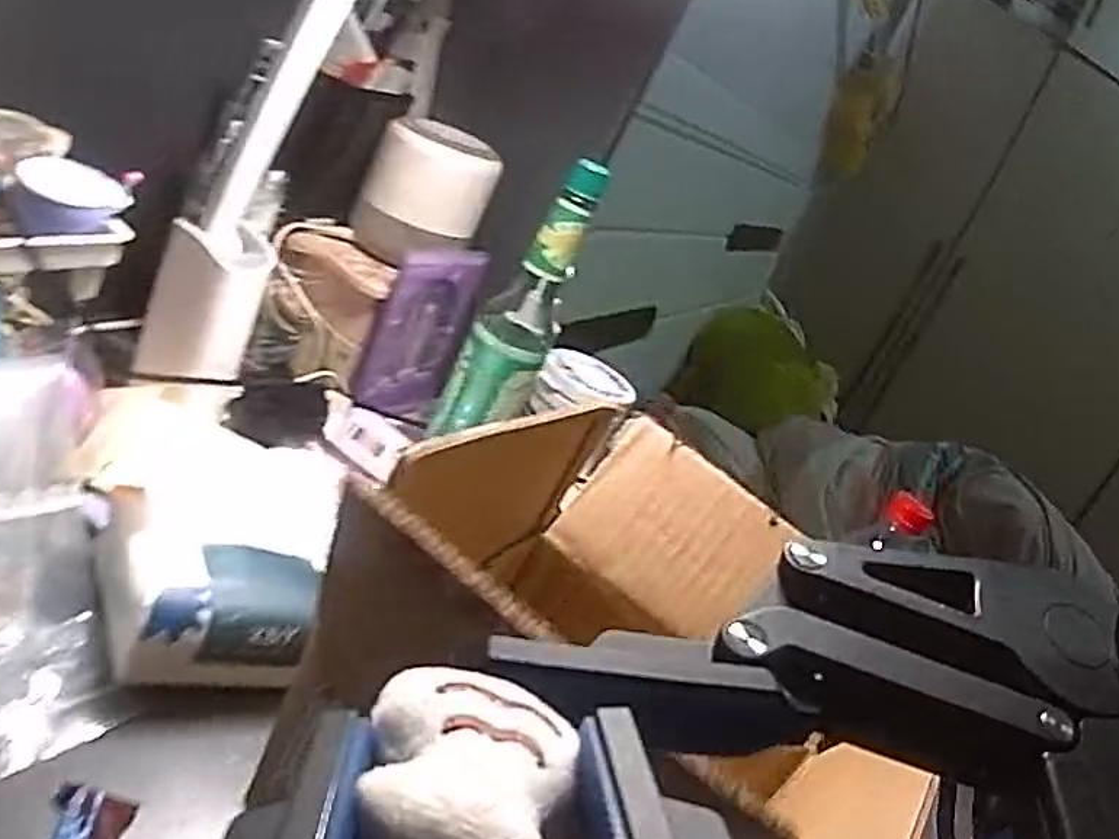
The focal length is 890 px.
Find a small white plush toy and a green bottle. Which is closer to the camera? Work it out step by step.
Small white plush toy: pixel (481, 762), depth ~ 11.1 cm
Green bottle: pixel (515, 335), depth ~ 52.7 cm
Comparison: 11.1 < 52.7
Answer: small white plush toy
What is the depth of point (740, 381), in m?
1.59
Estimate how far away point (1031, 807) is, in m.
0.12
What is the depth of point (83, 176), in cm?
35.2
